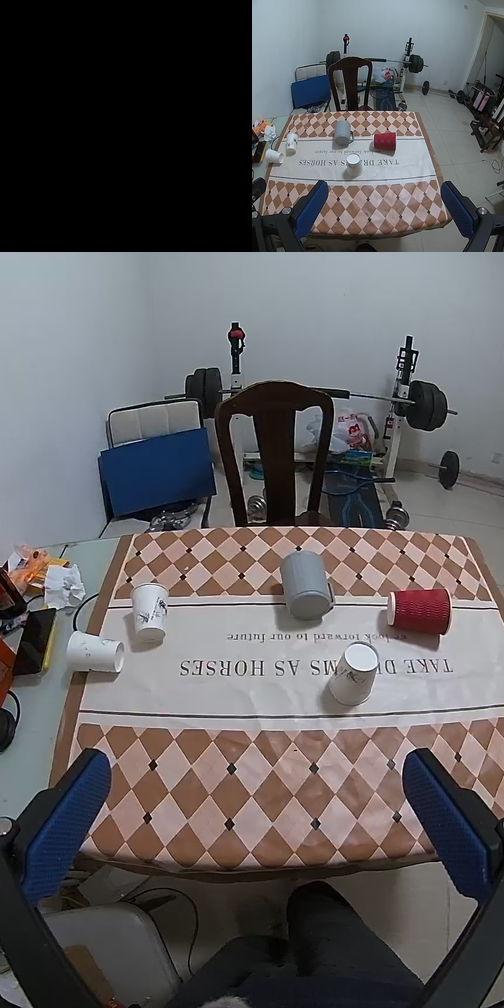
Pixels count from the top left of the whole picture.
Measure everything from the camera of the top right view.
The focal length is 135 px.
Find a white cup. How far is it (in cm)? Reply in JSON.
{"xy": [354, 165], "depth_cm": 50.5}
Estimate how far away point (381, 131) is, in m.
0.740
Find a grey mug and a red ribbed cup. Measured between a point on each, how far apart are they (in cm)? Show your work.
Grey mug: at (342, 132), depth ≈ 61.4 cm
Red ribbed cup: at (384, 141), depth ≈ 61.9 cm
Difference across the image ≈ 19.9 cm
Depth difference = 61.9 - 61.4 = 0.5 cm
Total distance = sqrt(difference across the image^2 + depth difference^2) = sqrt(19.9^2 + 0.5^2) = 19.9 cm
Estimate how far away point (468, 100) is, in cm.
258.7
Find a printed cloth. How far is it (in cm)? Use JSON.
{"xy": [406, 167], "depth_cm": 61.5}
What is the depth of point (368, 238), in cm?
44.5
